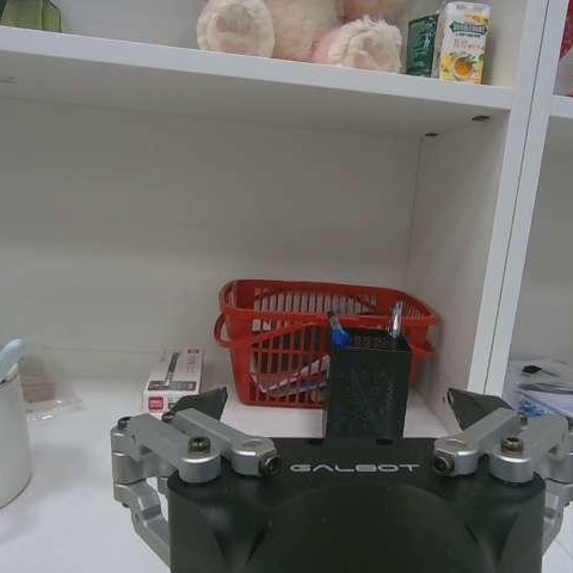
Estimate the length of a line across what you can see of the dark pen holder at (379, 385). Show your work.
True size: about 7.1 cm
Edge pixels: (329, 381), (407, 388)
Size in pixels = sqrt((407 - 329)^2 + (388 - 381)^2) = 78 px
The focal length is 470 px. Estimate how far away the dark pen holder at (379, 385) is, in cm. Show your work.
Depth = focal length * true size / size in pixels = 470 * 7.1 / 78 = 42.8 cm
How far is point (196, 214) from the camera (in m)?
0.632
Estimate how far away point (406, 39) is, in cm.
52.3
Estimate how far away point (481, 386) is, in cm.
46.7
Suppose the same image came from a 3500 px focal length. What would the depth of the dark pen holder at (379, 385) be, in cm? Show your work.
Depth = focal length * true size / size in pixels = 3500 * 7.1 / 78 = 318.6 cm
